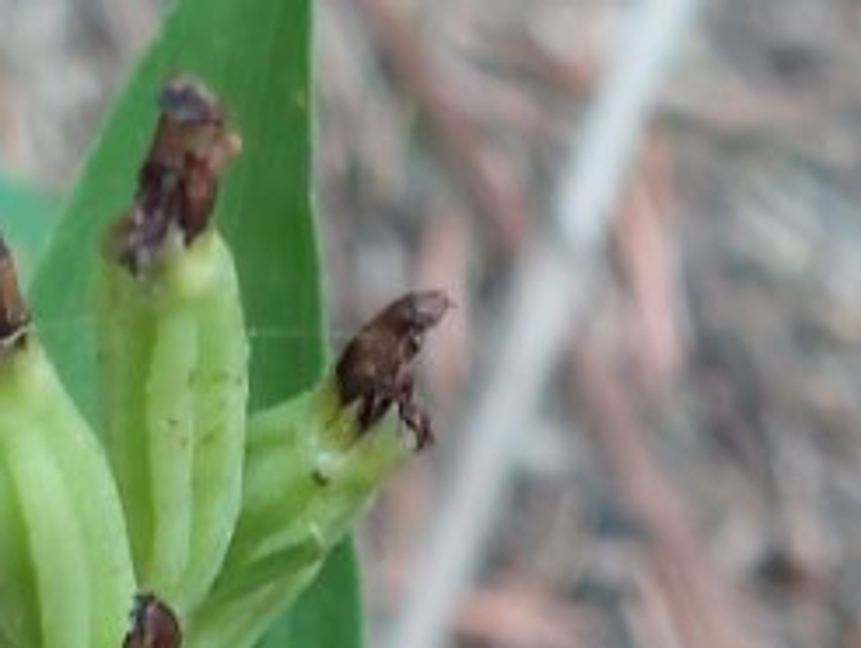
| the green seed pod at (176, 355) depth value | 19 cm |
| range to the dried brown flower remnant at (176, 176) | 19 cm |
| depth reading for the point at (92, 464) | 19 cm |
